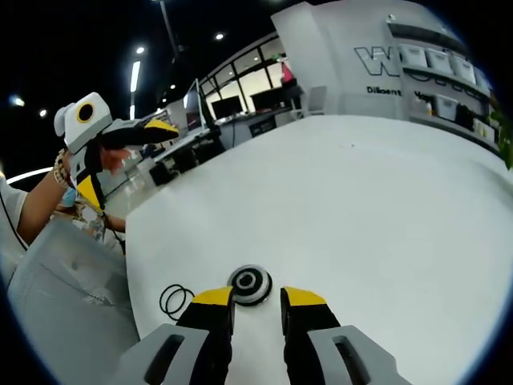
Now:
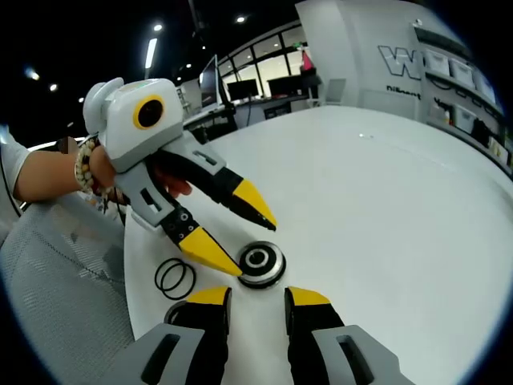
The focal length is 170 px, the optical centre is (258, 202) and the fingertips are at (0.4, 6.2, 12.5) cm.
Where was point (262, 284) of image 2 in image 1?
[252, 302]
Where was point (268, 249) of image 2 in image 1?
[256, 271]
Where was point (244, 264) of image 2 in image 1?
[235, 286]
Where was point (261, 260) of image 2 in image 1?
[250, 282]
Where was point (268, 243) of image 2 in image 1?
[256, 266]
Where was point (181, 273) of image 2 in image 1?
[183, 297]
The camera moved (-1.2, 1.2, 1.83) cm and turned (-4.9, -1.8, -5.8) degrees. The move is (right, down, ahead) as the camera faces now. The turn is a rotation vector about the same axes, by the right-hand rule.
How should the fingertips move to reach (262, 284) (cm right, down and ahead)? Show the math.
Same point in image 1: (252, 302)
Lens distortion: too large to triangulate
Depth by eye ≈ 12.2 cm
Right of the camera ≈ 0.3 cm
Down from the camera ≈ 6.4 cm
From the fingertips = (right, down, depth) − fingertips = (0.3, 6.4, 12.2) − (0.4, 6.2, 12.5) = (-0.1, 0.2, -0.3) cm
Is that point where the fingertips would close? yes
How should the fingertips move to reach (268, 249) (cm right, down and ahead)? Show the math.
Same point in image 1: (256, 271)
Lens distortion: too large to triangulate
Depth by eye ≈ 13.8 cm
Right of the camera = (x − centre x) × depth / focal length = (268 − 258) × 13.8 / 170 = 0.8 cm
Down from the camera = (y − centre y) × depth / focal length = (249 − 202) × 13.8 / 170 = 3.8 cm
From the fingertips = (right, down, depth) − fingertips = (0.8, 3.8, 13.8) − (0.4, 6.2, 12.5) = (0.4, -2.4, 1.3) cm
Is that point where the fingertips would close? no
